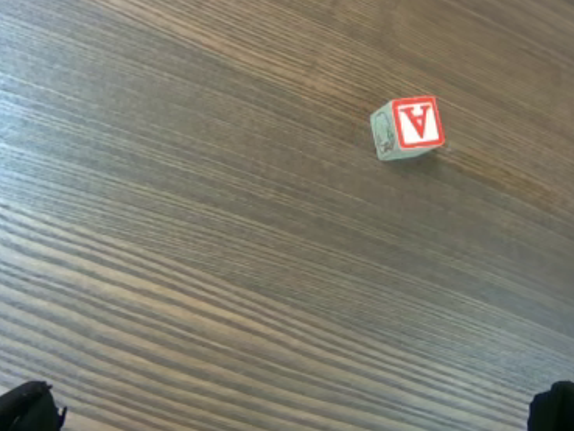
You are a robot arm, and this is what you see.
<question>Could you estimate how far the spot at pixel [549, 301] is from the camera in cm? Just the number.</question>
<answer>33.1</answer>
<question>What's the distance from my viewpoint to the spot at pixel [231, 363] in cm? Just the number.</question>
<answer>27.8</answer>
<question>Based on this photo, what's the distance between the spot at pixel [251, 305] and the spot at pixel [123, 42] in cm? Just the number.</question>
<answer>16.3</answer>
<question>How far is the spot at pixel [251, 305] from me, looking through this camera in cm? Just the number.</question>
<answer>28.4</answer>
